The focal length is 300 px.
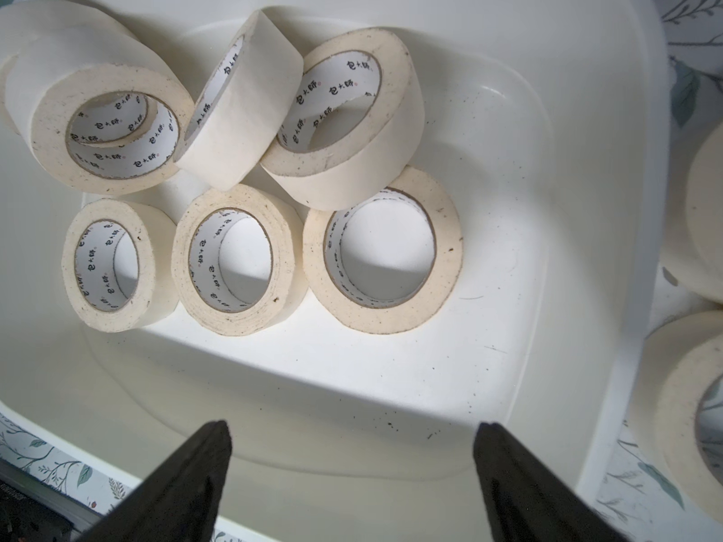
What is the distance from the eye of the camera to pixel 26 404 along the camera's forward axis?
0.249 meters

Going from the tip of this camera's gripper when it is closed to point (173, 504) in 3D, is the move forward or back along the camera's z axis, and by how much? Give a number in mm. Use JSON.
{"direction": "back", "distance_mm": 30}

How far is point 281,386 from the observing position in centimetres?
27.7

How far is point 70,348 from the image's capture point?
0.308m

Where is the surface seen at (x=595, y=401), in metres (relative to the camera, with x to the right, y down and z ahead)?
(0.112, 0.058, 0.148)

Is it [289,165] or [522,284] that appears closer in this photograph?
[289,165]

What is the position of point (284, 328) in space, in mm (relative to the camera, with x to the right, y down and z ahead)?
(-71, 48, 276)

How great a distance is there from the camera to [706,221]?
0.173 metres

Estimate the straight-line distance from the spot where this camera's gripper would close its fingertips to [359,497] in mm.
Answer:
148

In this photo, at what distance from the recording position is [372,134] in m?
0.173

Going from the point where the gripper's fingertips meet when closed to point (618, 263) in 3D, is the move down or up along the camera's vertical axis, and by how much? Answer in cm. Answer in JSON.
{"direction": "up", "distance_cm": 5.3}

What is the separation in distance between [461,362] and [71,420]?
31.5 cm

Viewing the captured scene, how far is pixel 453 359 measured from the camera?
0.240 metres

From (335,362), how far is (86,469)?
332 mm

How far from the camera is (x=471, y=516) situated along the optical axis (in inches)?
7.45

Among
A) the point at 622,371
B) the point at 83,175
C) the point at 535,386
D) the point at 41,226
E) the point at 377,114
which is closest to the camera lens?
the point at 622,371

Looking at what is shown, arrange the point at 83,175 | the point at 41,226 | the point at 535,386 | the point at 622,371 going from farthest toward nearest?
the point at 41,226, the point at 83,175, the point at 535,386, the point at 622,371

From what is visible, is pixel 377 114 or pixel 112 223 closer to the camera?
pixel 377 114

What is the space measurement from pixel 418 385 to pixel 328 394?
7.9 cm

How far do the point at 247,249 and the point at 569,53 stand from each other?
268 millimetres

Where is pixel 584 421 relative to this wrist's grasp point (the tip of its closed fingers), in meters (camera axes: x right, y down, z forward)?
(0.111, 0.020, 0.057)

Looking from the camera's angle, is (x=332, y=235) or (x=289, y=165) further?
(x=332, y=235)

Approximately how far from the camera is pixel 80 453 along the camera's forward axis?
0.722 feet

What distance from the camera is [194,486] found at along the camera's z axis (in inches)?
2.86

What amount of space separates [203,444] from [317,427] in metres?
0.196

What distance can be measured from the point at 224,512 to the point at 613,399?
0.726 feet

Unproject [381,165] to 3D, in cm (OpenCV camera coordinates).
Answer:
(1.2, -6.0, 18.7)
